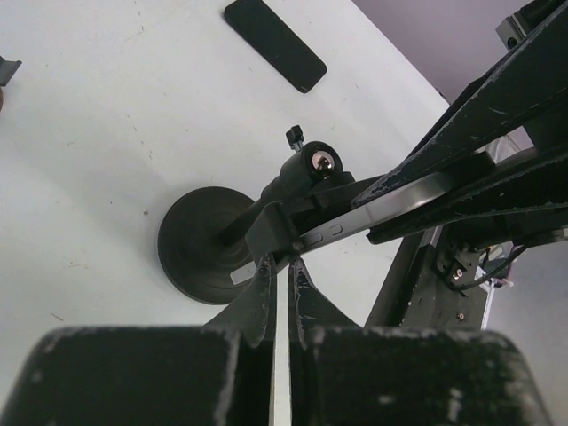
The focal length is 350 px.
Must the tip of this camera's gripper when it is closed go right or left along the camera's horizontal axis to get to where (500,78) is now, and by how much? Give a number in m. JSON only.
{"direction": "right", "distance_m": 0.062}

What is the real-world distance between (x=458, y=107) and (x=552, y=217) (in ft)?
1.146

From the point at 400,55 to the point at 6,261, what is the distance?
0.628 meters

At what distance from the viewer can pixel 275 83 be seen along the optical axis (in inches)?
17.35

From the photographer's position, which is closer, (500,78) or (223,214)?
(500,78)

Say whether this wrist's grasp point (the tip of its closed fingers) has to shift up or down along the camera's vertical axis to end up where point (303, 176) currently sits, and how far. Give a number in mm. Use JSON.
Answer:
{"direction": "up", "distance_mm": 38}

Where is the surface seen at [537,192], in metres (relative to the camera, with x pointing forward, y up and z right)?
(0.100, 0.007, 0.073)

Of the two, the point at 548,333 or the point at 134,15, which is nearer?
the point at 134,15

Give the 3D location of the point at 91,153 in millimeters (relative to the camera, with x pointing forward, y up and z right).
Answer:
(306, 56, -174)

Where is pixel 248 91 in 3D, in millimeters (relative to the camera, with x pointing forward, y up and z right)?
(416, 149, -47)

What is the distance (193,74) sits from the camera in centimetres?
38.5

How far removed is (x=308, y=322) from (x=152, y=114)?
327 millimetres

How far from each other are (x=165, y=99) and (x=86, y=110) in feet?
0.249

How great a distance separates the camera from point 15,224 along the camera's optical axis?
262 mm

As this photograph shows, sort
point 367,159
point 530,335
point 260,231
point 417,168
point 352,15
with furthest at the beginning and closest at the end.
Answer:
point 352,15 → point 530,335 → point 367,159 → point 260,231 → point 417,168

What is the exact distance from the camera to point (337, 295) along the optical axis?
378 mm

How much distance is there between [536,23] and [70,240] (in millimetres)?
317

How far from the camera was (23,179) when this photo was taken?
274 millimetres

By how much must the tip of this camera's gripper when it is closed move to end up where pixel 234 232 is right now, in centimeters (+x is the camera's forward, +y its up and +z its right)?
(16.0, 0.3, -4.5)

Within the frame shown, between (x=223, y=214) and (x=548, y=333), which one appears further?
(x=548, y=333)

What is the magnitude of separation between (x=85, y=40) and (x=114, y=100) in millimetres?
71

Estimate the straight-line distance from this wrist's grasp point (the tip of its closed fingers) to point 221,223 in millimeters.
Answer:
186

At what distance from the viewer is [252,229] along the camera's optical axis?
0.159 metres

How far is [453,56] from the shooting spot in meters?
0.640

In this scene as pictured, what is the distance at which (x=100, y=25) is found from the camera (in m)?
0.352

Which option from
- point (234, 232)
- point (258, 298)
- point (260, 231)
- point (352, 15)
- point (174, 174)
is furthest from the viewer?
point (352, 15)

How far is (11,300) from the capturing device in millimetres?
246
